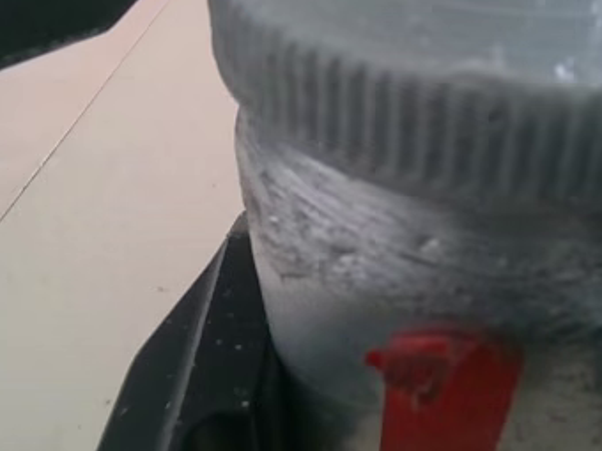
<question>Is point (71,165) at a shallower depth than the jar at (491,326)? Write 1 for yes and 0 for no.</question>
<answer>0</answer>
